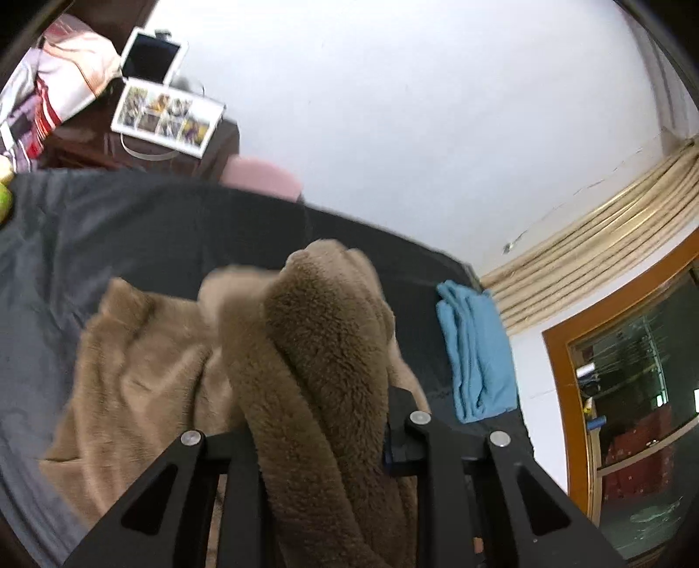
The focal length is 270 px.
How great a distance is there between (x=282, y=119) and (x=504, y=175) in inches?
33.27

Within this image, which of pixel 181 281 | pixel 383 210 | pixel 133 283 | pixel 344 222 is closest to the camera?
pixel 133 283

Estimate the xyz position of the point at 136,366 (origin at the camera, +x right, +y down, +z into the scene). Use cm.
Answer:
(-13.7, 4.6, 13.3)

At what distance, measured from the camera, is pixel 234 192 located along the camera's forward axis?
318mm

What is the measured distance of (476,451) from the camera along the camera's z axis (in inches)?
2.44

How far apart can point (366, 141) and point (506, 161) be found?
0.542m

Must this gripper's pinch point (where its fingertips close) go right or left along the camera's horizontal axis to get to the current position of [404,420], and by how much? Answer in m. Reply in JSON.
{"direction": "right", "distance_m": 0.019}

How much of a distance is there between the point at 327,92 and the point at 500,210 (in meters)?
0.839

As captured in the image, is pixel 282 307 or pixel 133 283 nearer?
pixel 282 307

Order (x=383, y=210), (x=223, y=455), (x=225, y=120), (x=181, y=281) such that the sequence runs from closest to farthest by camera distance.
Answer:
(x=223, y=455), (x=181, y=281), (x=225, y=120), (x=383, y=210)

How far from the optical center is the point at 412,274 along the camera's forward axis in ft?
1.666

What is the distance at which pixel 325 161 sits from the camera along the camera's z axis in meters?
0.851

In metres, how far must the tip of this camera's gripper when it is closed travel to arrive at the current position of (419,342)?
0.326

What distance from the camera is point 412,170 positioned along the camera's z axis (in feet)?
2.863

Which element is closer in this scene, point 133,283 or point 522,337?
point 133,283

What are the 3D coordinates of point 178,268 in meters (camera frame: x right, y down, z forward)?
(-0.165, -0.029, 0.230)

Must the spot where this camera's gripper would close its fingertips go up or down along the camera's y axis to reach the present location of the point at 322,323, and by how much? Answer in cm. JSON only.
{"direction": "up", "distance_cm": 2.7}

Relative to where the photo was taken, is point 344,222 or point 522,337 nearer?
point 344,222

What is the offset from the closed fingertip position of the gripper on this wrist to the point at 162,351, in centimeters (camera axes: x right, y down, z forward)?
(-12.1, 0.1, 1.6)

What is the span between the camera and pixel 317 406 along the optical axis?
7.3 centimetres

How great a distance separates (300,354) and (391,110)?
87.1 centimetres

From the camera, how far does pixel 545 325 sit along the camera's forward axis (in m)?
1.088

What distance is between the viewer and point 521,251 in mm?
1160

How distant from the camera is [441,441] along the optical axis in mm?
65

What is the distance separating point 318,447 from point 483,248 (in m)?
1.349

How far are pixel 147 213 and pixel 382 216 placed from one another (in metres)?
0.948

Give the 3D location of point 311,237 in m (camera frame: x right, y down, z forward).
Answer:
(-0.047, -0.085, 0.375)
